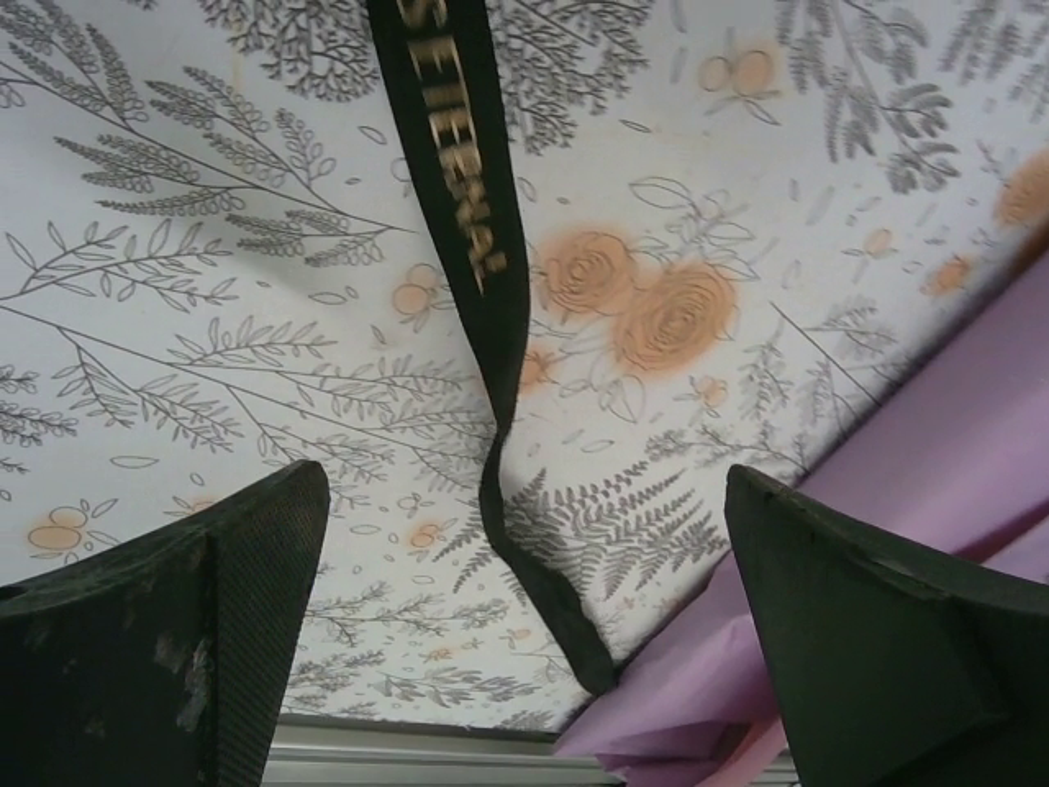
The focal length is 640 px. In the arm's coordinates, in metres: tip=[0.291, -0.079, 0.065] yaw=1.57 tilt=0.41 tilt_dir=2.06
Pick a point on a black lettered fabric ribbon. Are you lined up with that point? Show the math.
Black lettered fabric ribbon: at (435, 50)
Going straight down, the gripper lands at: (455, 342)
Gap right in the picture ~ 0.000 m
Gap up in the picture ~ 0.079 m
Picture right, in the arm's axes = (cos(yaw), sin(yaw)) = (cos(1.57), sin(1.57)) = (0.001, 1.000)
Picture up, in the arm's axes = (-sin(yaw), cos(yaw)) = (-1.000, 0.001)
Move = gap right * picture right + gap up * picture up = 0.000 * (0.001, 1.000) + 0.079 * (-1.000, 0.001) = (-0.079, 0.000) m
Goal = tip + move = (0.291, -0.079) + (-0.079, 0.000) = (0.212, -0.079) m
Distance to move = sqrt((-0.079)**2 + 0.000**2) = 0.079 m
Lined up (within 0.02 m)? 0.079 >= 0.02, so no
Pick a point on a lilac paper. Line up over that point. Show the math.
Lilac paper: at (944, 468)
Going straight down, the gripper lands at: (455, 342)
Gap right in the picture ~ 0.185 m
Gap up in the picture ~ -0.077 m
Picture right, in the arm's axes = (cos(yaw), sin(yaw)) = (cos(1.57), sin(1.57)) = (0.001, 1.000)
Picture up, in the arm's axes = (-sin(yaw), cos(yaw)) = (-1.000, 0.001)
Move = gap right * picture right + gap up * picture up = 0.185 * (0.001, 1.000) + (-0.077) * (-1.000, 0.001) = (0.077, 0.185) m
Goal = tip + move = (0.291, -0.079) + (0.077, 0.185) = (0.368, 0.106) m
Distance to move = sqrt(0.077**2 + 0.185**2) = 0.200 m
Already lined up (within 0.02 m)? 0.200 >= 0.02, so no
